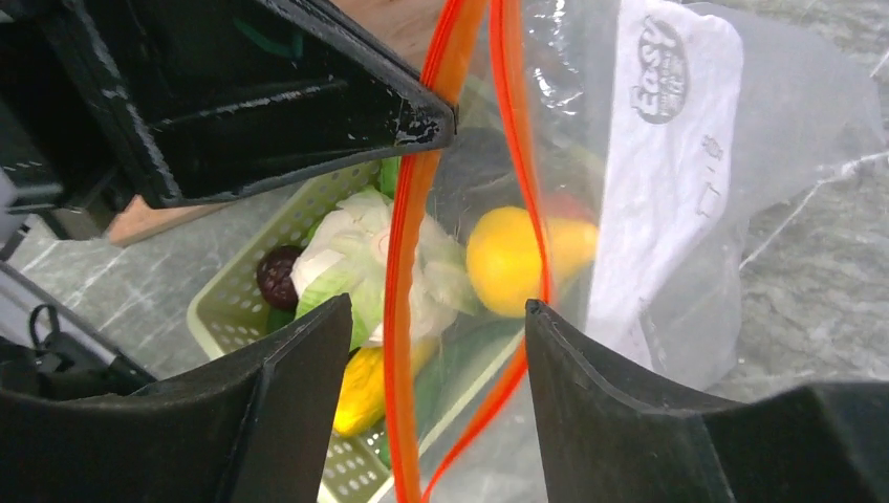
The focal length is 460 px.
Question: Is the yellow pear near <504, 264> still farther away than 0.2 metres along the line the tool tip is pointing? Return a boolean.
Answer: False

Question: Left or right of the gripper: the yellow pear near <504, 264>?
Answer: From what I can see, right.

